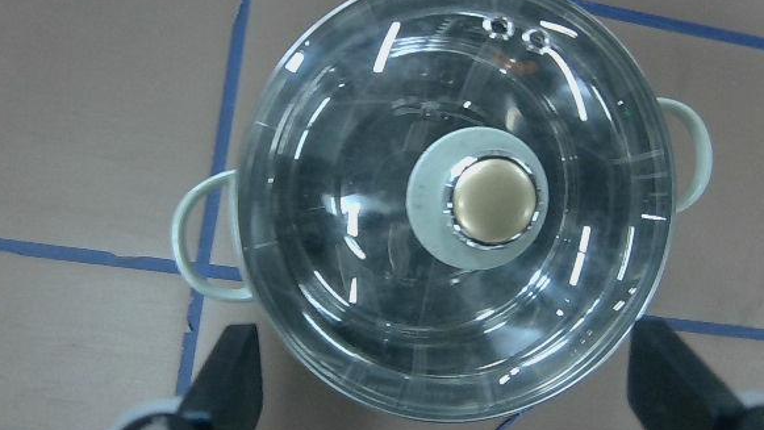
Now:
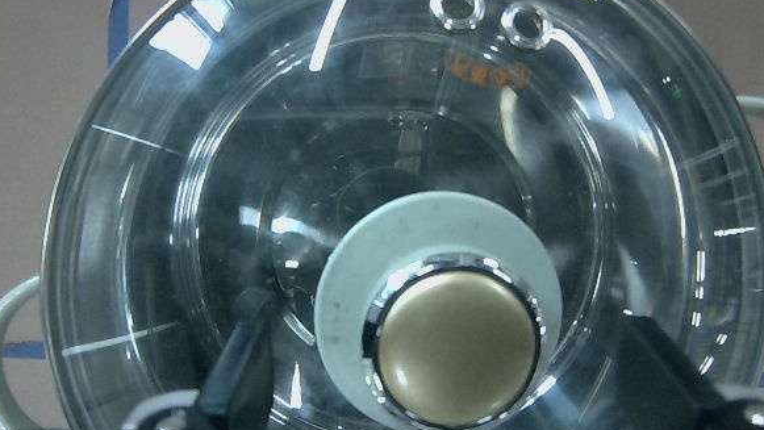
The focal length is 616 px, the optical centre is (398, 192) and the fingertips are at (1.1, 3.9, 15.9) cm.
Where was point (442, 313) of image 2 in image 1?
[489, 178]
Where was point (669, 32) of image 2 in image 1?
[617, 52]
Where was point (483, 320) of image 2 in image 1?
[511, 182]
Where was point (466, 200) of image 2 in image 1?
[498, 132]
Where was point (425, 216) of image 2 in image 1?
[475, 138]
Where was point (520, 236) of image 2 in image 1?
[528, 150]
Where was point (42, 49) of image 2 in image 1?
[183, 45]
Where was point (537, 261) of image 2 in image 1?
[536, 166]
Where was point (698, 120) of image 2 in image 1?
[631, 101]
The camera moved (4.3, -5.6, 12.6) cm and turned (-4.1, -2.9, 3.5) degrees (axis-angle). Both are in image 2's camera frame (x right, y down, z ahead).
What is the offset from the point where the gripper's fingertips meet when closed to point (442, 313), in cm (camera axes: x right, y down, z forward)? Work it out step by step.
Same point in image 1: (489, 178)
Lens distortion: small
Corrected for the turn = (489, 178) rotated by (4.1, 2.9, -3.5) degrees = (519, 127)
Shift in y = 127 - 313 = -186 px
Pixels from centre = 127 - 192 = -65 px
Depth = (focal length · move down - pixels from centre · move ahead) / shift = (616 · (-5.6) - (-65) · 12.6) / (-186) = (-3449.6 - (-819)) / (-186) = -2630.6 / (-186) = 14.1 cm
Right of the camera = (x - centre x) · depth / focal length = (442 - 398) · 14.1 / 616 = 1.0 cm
Down from the camera = (y - centre y) · depth / focal length = (313 - 192) · 14.1 / 616 = 2.8 cm
Offset = (right, down, depth) - fingertips = (1.0, 2.8, 14.1) - (1.1, 3.9, 15.9) = (-0.1, -1.1, -1.8) cm
If I closed now, would that point be between the fingertips? maybe
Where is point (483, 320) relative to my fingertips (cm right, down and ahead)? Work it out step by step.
Same point in image 1: (511, 182)
Lens distortion: small
Corrected for the turn = (511, 182) rotated by (4.1, 2.9, -3.5) degrees = (542, 129)
Shift in y = 129 - 320 = -191 px
Pixels from centre = 129 - 192 = -63 px
Depth = (focal length · move down - pixels from centre · move ahead) / shift = (616 · (-5.6) - (-63) · 12.6) / (-191) = (-3449.6 - (-793.8)) / (-191) = -2655.8 / (-191) = 13.9 cm
Right of the camera = (x - centre x) · depth / focal length = (483 - 398) · 13.9 / 616 = 1.9 cm
Down from the camera = (y - centre y) · depth / focal length = (320 - 192) · 13.9 / 616 = 2.9 cm
Offset = (right, down, depth) - fingertips = (1.9, 2.9, 13.9) - (1.1, 3.9, 15.9) = (0.8, -1.0, -2.0) cm
If I closed now, would that point be between the fingertips? maybe
